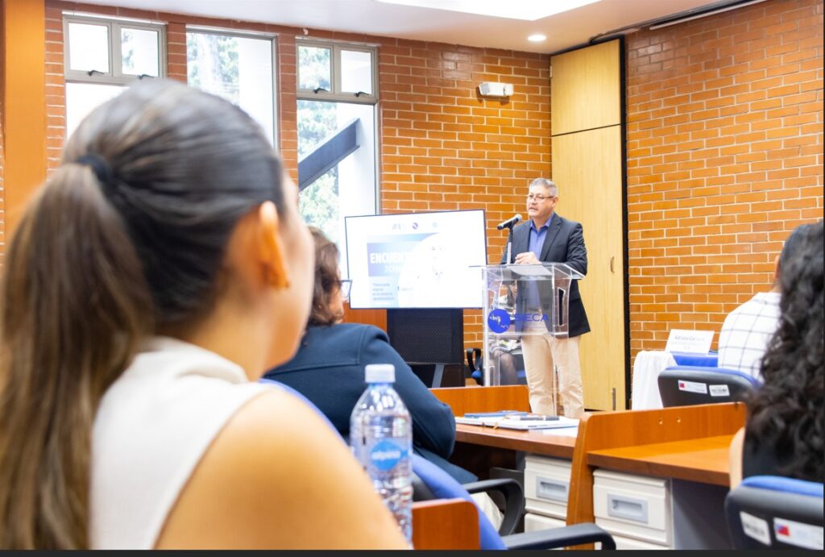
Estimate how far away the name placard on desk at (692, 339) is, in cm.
635.9
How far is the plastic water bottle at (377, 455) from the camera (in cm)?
166.5
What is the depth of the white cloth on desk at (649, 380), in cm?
562.1
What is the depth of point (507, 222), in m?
5.789
